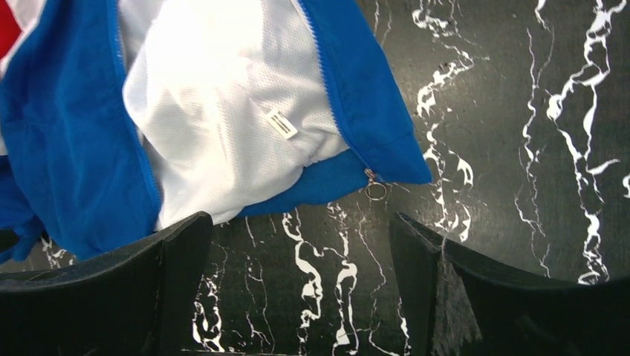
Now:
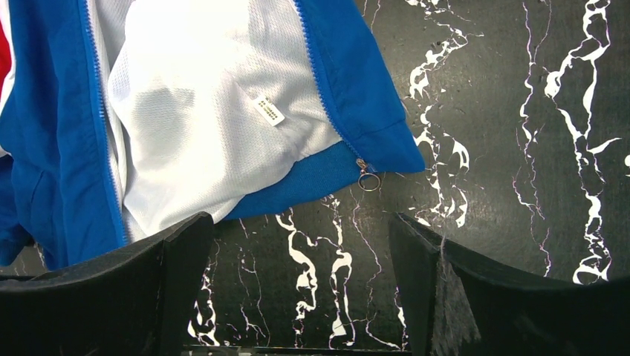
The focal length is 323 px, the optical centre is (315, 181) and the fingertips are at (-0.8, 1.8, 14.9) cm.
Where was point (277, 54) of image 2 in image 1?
[289, 71]
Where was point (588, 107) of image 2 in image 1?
[588, 129]
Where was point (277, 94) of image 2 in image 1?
[290, 108]
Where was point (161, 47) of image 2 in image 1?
[179, 62]
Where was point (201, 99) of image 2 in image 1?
[215, 113]
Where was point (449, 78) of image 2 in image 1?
[455, 99]
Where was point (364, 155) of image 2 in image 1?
[373, 166]
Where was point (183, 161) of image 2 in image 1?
[195, 169]
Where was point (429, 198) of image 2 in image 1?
[433, 213]
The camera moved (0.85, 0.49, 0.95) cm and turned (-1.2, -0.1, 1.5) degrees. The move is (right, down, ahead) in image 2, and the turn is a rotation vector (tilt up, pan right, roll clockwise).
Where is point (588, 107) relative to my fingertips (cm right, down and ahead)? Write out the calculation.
In image 1: (588, 129)
Lens distortion: small
Corrected for the turn = (588, 129) rotated by (1.2, 0.1, -1.5) degrees = (588, 115)
Parallax in y = 115 - 107 = 8 px, too small to triangulate
Estimated depth ≈ 25.8 cm
Right of the camera ≈ 22.1 cm
Down from the camera ≈ -6.0 cm
Offset = (right, down, depth) - fingertips = (22.1, -6.0, 25.8) - (-0.8, 1.8, 14.9) = (22.9, -7.8, 10.9) cm
Would closing now pinch that exact spot? no
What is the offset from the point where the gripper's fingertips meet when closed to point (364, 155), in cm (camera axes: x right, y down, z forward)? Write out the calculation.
In image 1: (373, 166)
Lens distortion: small
Corrected for the turn = (373, 166) rotated by (1.2, 0.1, -1.5) degrees = (373, 158)
Parallax in x = 373 - 364 = 9 px, too small to triangulate
Estimated depth ≈ 27.4 cm
Right of the camera = (x - centre x) × depth / focal length = (364 - 315) × 27.4 / 323 = 4.2 cm
Down from the camera = (y - centre y) × depth / focal length = (155 - 181) × 27.4 / 323 = -2.2 cm
Offset = (right, down, depth) - fingertips = (4.2, -2.2, 27.4) - (-0.8, 1.8, 14.9) = (5.0, -4.0, 12.5) cm
Would closing now pinch that exact spot? no
